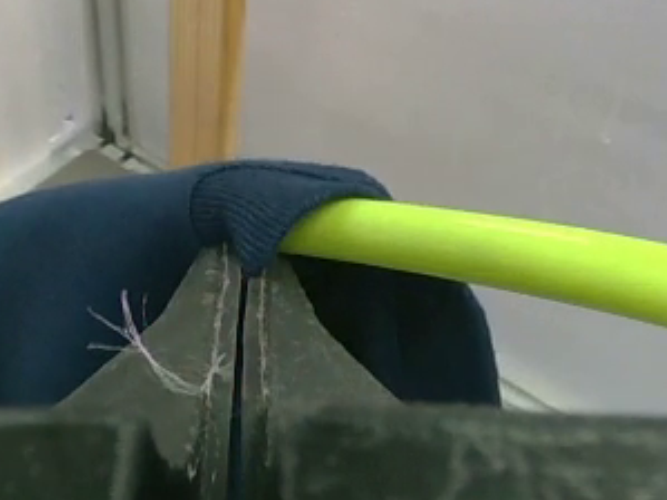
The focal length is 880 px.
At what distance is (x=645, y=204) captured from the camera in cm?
59.1

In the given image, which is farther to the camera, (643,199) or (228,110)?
(643,199)

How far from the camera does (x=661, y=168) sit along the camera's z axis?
56.9cm

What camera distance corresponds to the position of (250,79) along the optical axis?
0.727m

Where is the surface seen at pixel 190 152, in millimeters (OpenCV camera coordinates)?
(-90, -61, 542)

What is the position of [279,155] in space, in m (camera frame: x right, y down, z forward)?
(-0.048, -0.083, 0.763)

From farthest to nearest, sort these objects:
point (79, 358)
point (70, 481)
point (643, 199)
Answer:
point (643, 199), point (79, 358), point (70, 481)

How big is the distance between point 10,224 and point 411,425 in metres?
0.155

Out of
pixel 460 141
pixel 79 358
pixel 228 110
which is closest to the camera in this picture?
pixel 79 358

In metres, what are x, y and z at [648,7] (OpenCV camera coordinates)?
(0.180, -0.140, 0.509)

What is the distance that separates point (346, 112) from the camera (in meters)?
0.689

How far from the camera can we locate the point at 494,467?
1.38 inches

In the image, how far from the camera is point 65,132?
83.3 centimetres

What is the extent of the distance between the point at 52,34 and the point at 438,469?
78.0cm

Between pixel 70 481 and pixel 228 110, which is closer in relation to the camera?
pixel 70 481

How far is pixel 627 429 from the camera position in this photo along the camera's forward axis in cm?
3.7

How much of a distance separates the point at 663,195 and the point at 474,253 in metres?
0.500

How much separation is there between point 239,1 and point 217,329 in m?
0.370

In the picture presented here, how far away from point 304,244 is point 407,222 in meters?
0.018

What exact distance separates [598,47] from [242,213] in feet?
1.494

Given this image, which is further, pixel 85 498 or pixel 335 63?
pixel 335 63

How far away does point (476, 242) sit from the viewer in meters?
0.119

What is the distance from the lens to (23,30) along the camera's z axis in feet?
2.341
